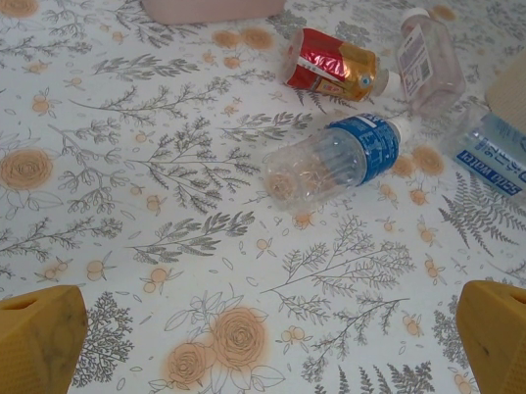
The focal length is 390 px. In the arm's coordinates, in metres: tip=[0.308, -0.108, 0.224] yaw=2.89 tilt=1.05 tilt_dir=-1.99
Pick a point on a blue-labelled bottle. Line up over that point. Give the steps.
Blue-labelled bottle: at (516, 166)
Going straight down, the gripper lands at: (190, 374)
Error right in the image: about 0.319 m
Error up in the image: about 0.192 m
Image right, in the arm's axes = (cos(yaw), sin(yaw)) = (cos(2.89), sin(2.89)) = (-0.969, 0.249)
Image up, in the arm's axes = (-sin(yaw), cos(yaw)) = (-0.249, -0.969)
Move = error right * image right + error up * image up = 0.319 * (-0.969, 0.249) + 0.192 * (-0.249, -0.969) = (-0.357, -0.107) m
New position = tip + move = (0.308, -0.108) + (-0.357, -0.107) = (-0.049, -0.215) m
Length of the move = sqrt((-0.357)^2 + (-0.107)^2) = 0.373 m
Already lined up (within 0.02 m)? 0.373 >= 0.02, so no
